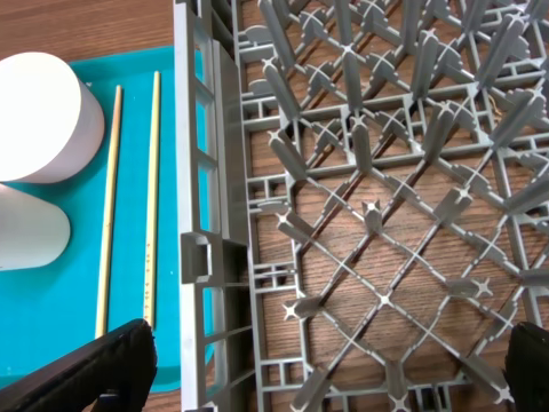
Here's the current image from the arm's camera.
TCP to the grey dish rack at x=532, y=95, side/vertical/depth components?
right by 11.7cm / up by 4.0cm / forward by 15.0cm
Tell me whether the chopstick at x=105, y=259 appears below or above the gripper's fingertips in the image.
above
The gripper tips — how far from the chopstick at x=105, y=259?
30.2cm
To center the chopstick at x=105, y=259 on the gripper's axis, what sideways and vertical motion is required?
left by 19.8cm / down by 10.7cm
